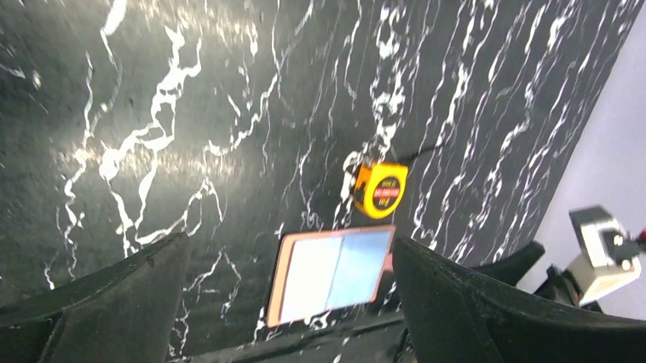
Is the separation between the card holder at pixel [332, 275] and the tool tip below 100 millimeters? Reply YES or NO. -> NO
